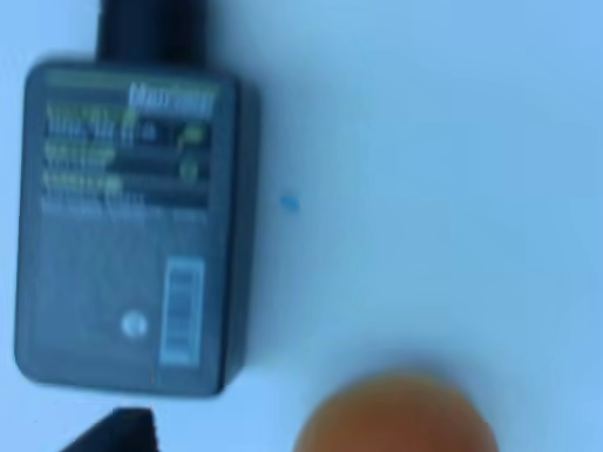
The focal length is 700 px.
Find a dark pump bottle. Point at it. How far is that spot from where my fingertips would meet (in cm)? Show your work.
Where the fingertips would meet: pixel (401, 440), depth ~ 12.0 cm
Dark pump bottle: pixel (131, 253), depth ~ 20.8 cm
Forward = object depth - fingertip depth = 20.8 - 12.0 = 8.8 cm
Right of the fingertips ~ -7.5 cm
Down from the fingertips ~ -3.2 cm
Total distance = sqrt(forward**2 + right**2 + down**2) = sqrt(8.8**2 + (-7.5)**2 + (-3.2)**2) = 12.0 cm
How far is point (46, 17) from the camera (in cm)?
24.2
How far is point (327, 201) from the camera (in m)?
0.245
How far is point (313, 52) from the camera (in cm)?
24.2
